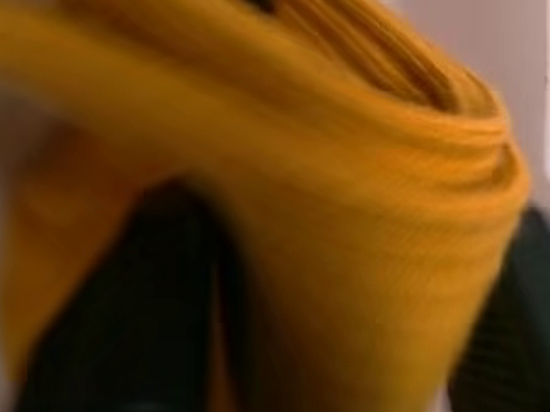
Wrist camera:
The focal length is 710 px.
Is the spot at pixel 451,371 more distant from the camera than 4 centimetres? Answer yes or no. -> yes
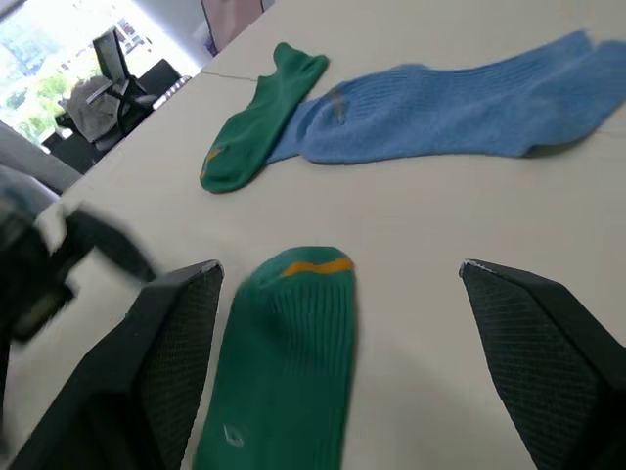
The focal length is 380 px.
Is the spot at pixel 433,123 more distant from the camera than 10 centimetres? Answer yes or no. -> yes
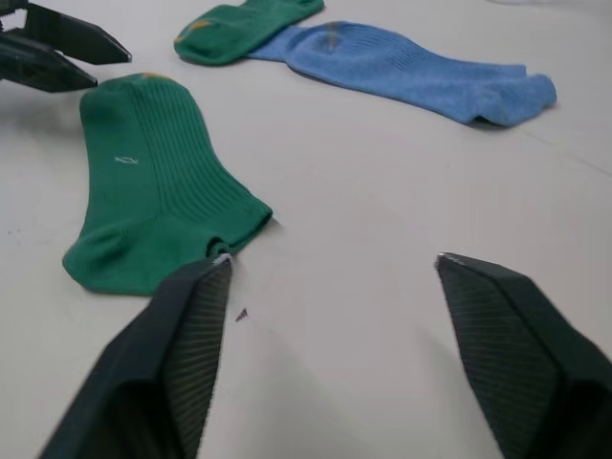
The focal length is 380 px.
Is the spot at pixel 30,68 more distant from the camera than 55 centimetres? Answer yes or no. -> no
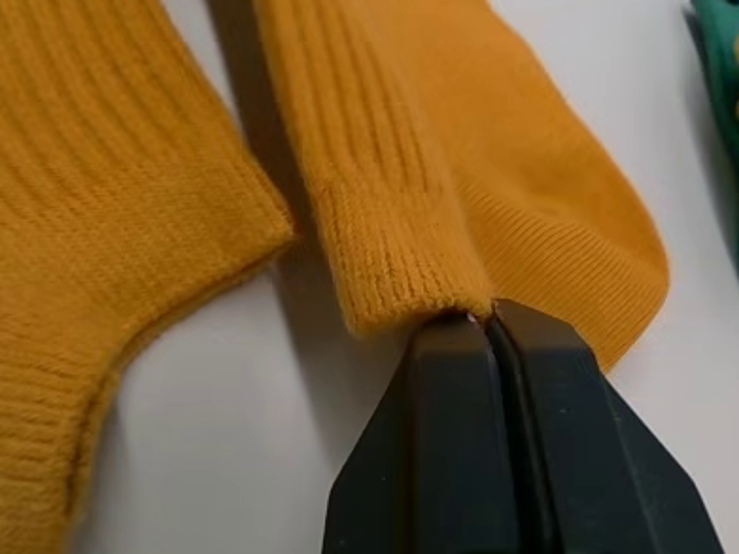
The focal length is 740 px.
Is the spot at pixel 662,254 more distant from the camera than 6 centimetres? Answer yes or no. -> yes
